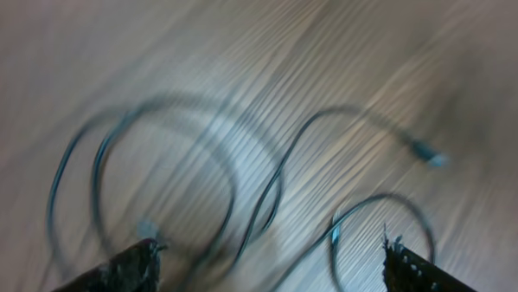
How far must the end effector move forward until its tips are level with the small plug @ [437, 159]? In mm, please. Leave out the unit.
231

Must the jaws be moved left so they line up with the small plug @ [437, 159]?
no

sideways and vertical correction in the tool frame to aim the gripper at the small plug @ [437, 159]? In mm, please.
right by 195; down by 80

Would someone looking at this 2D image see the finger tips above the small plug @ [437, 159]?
no

